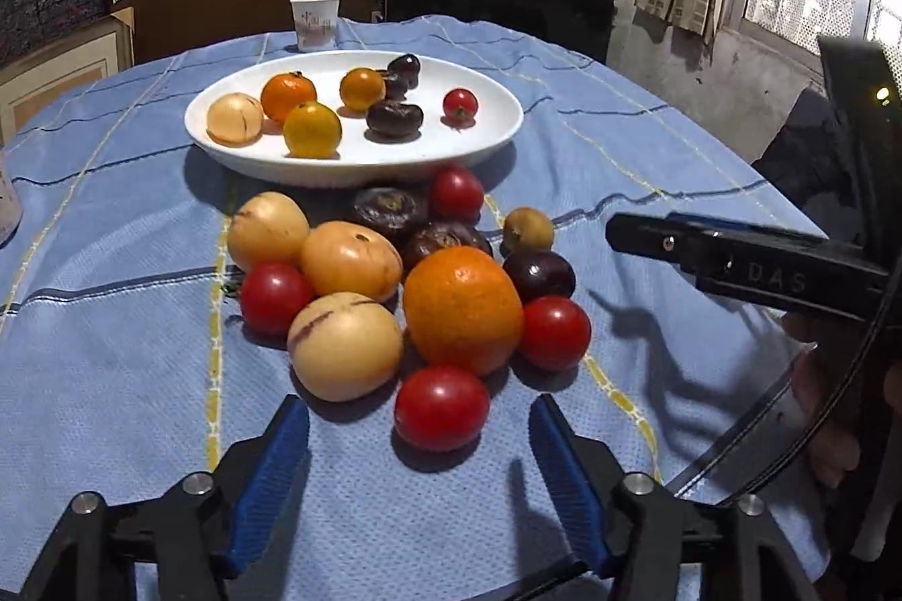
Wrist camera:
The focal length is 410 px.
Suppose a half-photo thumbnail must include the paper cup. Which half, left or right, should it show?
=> left
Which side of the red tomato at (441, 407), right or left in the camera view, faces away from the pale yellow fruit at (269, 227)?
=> right
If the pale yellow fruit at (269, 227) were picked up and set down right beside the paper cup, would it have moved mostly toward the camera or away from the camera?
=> away from the camera
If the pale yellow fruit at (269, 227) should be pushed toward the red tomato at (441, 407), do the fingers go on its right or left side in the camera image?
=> left
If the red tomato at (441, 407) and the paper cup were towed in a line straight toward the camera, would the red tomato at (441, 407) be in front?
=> yes
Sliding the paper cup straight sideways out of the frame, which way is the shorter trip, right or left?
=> left
